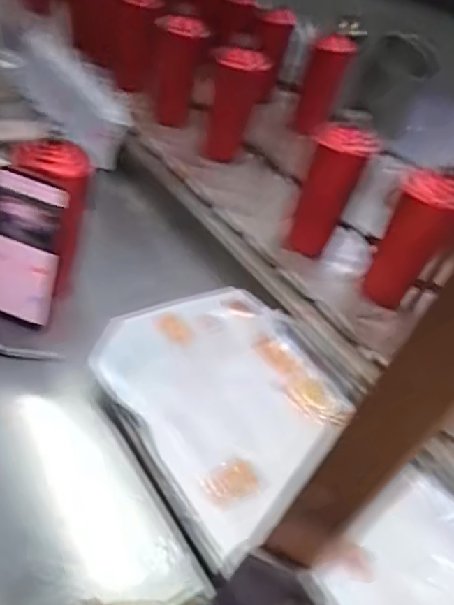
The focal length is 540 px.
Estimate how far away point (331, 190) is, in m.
0.72
